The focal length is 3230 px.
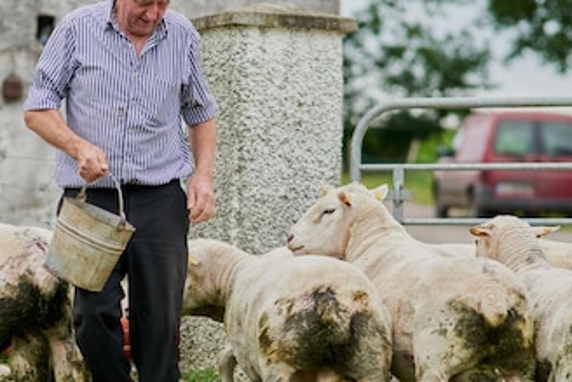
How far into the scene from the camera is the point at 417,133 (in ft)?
252

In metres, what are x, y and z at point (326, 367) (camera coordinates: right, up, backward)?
(0.17, -0.75, -13.74)

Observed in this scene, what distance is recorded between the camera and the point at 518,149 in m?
53.0

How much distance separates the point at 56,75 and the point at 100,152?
80 centimetres

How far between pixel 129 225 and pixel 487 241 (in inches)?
96.9

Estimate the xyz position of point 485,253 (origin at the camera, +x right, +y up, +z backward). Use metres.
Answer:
(0.97, -0.30, -15.67)

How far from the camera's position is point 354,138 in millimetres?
18990

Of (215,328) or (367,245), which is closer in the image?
(367,245)

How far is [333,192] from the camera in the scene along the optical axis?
52.5 feet

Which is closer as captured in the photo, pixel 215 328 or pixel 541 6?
pixel 215 328

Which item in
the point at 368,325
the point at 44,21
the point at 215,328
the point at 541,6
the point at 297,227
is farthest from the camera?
the point at 541,6

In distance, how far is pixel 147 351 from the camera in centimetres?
1469

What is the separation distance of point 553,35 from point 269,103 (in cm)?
5752

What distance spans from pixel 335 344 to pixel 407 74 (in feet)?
187

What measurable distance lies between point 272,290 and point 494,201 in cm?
3728

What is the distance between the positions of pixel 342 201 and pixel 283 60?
2724 mm

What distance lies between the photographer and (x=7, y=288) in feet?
49.3

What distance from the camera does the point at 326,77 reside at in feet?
61.3

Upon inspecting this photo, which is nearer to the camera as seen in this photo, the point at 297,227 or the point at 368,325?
the point at 368,325

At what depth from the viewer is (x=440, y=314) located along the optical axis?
44.2 ft

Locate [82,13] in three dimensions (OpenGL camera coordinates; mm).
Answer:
(-930, 815, -14769)

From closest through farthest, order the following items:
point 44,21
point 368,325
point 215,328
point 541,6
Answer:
point 368,325 → point 215,328 → point 44,21 → point 541,6

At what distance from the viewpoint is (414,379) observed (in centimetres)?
1449
